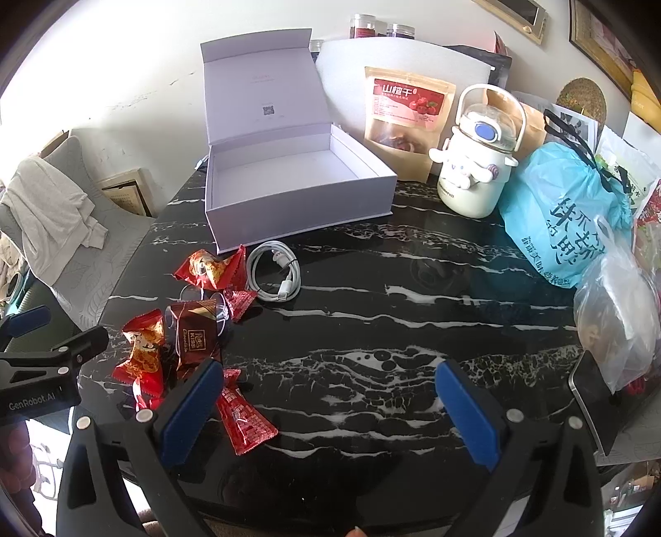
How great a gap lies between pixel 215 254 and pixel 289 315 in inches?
4.83

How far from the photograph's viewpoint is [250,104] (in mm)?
353

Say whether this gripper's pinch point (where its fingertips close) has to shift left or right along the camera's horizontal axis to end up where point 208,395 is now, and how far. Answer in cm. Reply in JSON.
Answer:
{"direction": "left", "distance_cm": 5.0}

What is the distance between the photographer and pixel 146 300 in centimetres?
22.9

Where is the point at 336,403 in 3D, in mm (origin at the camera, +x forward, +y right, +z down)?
(179, 5, 90)

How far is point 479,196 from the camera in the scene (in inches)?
11.14

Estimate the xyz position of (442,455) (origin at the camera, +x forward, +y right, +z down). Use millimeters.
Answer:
(150, 88, 131)

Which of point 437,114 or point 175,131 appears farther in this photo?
point 175,131

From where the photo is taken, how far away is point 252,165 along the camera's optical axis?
15.72 inches

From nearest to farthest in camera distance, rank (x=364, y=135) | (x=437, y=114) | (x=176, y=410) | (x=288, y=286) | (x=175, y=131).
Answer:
1. (x=176, y=410)
2. (x=288, y=286)
3. (x=437, y=114)
4. (x=364, y=135)
5. (x=175, y=131)

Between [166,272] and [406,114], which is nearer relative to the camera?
[166,272]

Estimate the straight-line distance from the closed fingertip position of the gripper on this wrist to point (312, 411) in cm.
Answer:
7.5

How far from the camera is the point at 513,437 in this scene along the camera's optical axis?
0.164 feet

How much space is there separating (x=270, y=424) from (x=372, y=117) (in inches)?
16.68

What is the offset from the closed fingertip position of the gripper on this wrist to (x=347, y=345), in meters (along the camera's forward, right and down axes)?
(0.080, 0.014, 0.014)

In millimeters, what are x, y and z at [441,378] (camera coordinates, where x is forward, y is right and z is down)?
(101, 50, 42)

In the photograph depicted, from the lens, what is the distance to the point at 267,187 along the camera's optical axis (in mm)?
352

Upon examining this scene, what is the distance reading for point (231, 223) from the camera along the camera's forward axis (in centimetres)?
24.8

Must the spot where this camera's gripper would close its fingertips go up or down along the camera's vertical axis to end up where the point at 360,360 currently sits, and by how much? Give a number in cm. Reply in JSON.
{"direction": "down", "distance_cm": 2.5}

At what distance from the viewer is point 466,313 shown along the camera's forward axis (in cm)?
22.9

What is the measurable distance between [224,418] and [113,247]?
0.833 metres

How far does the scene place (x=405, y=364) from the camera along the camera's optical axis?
7.84 inches

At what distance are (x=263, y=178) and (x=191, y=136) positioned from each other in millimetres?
491

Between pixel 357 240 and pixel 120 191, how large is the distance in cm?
100.5

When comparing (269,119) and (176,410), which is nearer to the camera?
(176,410)

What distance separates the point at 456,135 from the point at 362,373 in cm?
31.4

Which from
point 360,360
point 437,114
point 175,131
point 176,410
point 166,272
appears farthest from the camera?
point 175,131
